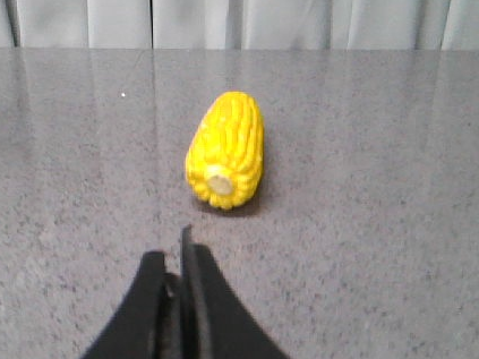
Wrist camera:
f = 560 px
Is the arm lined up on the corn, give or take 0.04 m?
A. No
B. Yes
A.
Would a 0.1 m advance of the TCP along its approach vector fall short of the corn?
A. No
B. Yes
B.
